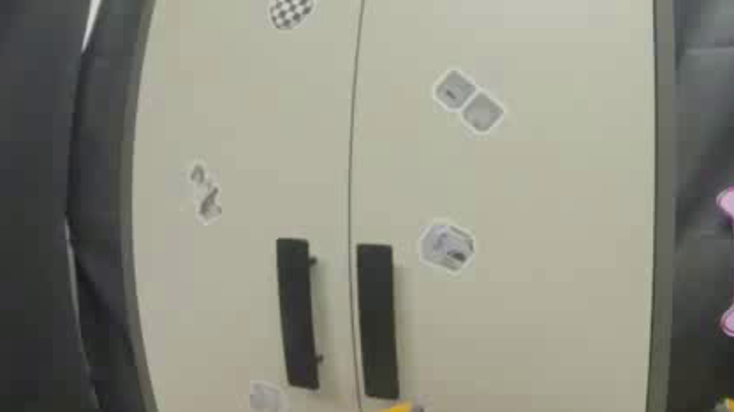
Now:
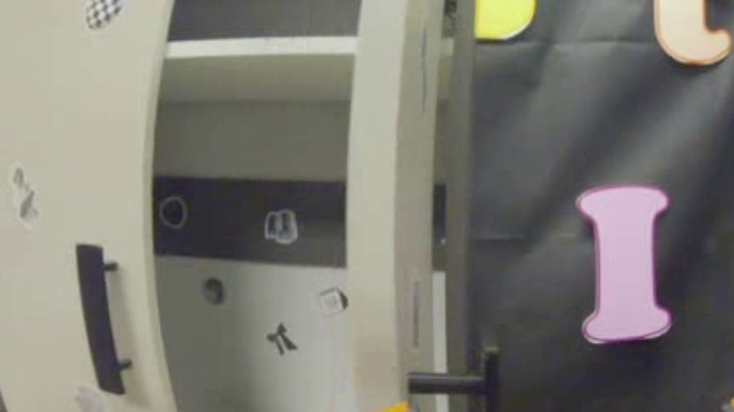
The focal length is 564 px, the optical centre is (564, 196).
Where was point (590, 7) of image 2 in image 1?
[717, 14]
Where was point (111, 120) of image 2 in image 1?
[310, 116]
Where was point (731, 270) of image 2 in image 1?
out of view
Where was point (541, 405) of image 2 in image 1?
[695, 395]
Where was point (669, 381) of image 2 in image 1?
out of view
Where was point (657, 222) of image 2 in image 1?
out of view
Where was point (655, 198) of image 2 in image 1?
out of view
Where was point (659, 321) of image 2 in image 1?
out of view
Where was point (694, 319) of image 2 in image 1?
out of view
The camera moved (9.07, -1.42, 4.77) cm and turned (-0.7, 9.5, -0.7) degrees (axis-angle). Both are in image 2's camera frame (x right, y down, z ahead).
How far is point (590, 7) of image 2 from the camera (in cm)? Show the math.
Same point in image 1: (717, 14)
Lens distortion: too large to triangulate
Depth by eye ≈ 104.5 cm
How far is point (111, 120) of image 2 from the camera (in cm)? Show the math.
Same point in image 1: (310, 116)
Lens distortion: too large to triangulate
Depth by eye ≈ 35.9 cm
